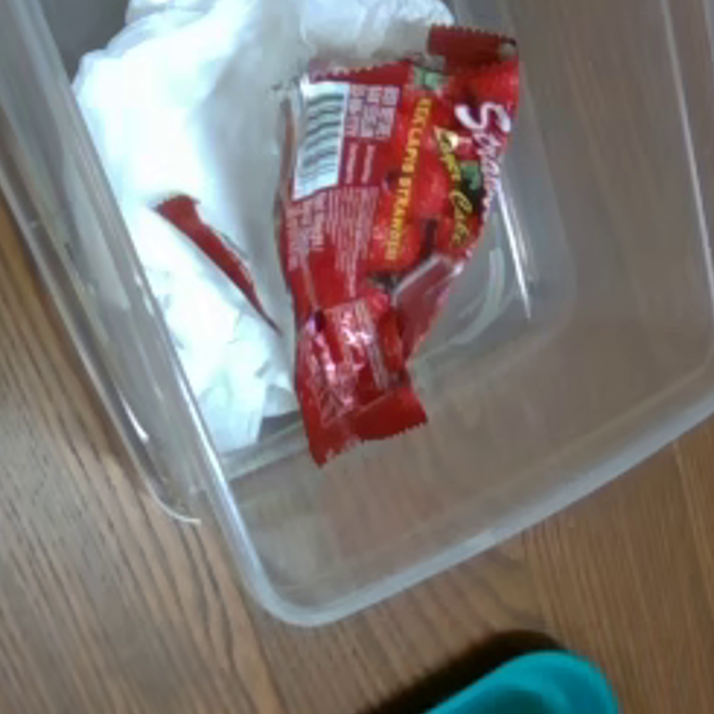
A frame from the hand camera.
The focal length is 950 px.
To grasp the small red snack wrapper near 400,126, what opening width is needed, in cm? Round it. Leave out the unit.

6

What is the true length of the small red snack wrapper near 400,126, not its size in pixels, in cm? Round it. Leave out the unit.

11

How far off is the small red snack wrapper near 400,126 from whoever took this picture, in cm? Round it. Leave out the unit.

27

